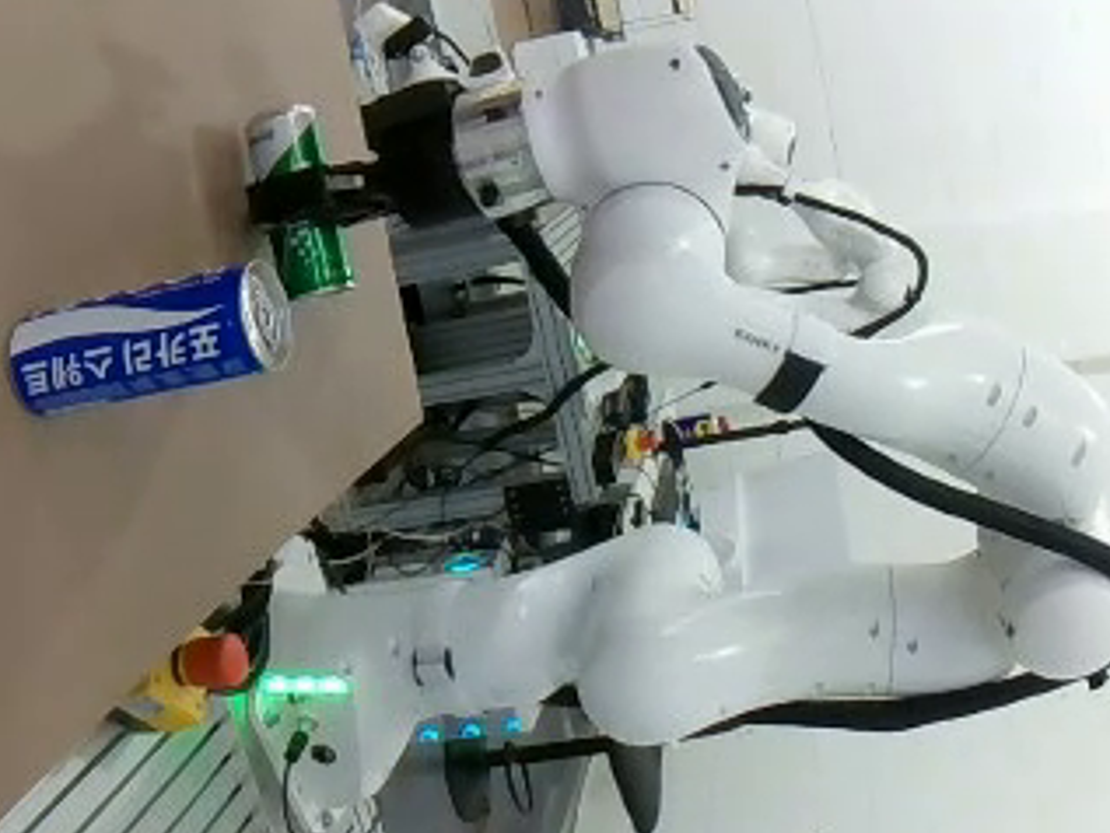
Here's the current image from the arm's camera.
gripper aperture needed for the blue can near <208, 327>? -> 48 millimeters
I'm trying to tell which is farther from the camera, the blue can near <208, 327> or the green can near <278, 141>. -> the green can
